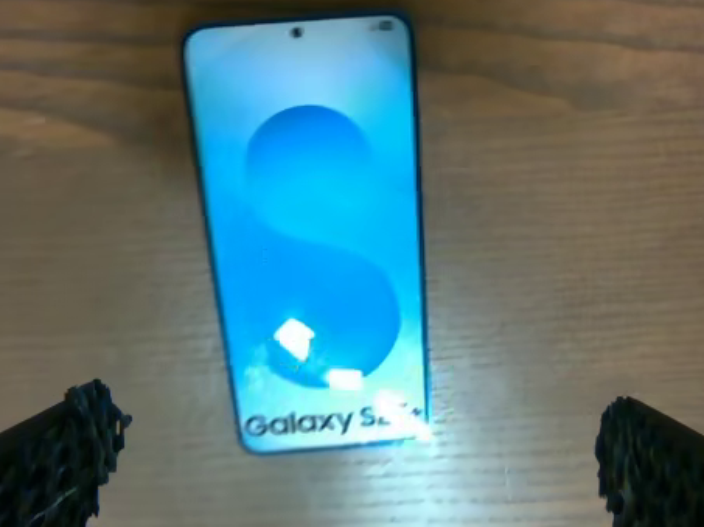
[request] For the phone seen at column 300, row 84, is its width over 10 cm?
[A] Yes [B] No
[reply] B
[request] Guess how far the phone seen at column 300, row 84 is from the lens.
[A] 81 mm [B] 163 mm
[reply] B
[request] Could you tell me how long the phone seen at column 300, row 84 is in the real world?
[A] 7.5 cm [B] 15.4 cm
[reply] B
